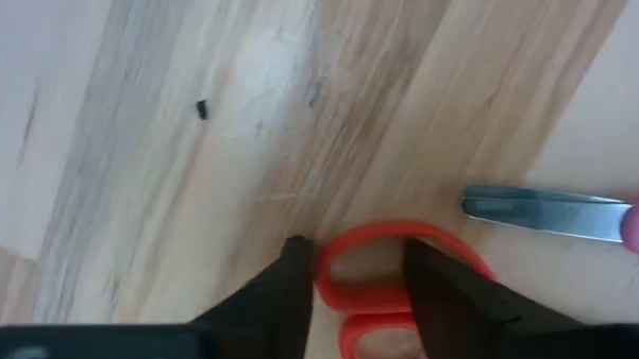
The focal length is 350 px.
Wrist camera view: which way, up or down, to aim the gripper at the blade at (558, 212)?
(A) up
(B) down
A

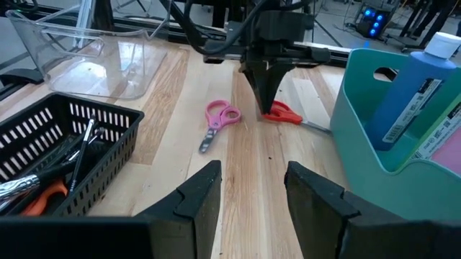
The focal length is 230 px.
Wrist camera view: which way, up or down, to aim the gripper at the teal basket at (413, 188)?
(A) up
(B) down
B

